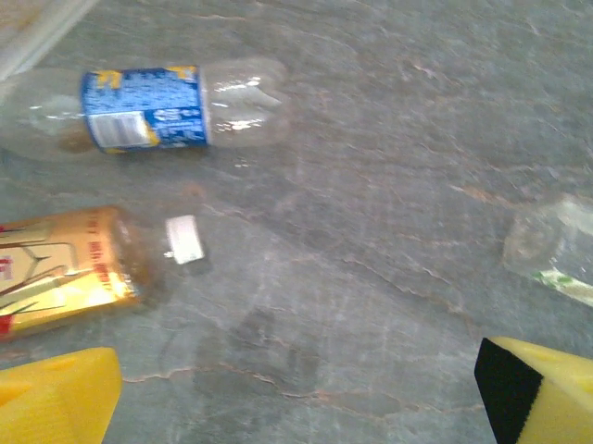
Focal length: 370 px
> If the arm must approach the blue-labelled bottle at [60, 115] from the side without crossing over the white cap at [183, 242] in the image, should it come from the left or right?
left
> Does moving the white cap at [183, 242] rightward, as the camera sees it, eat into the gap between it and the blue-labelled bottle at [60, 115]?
no
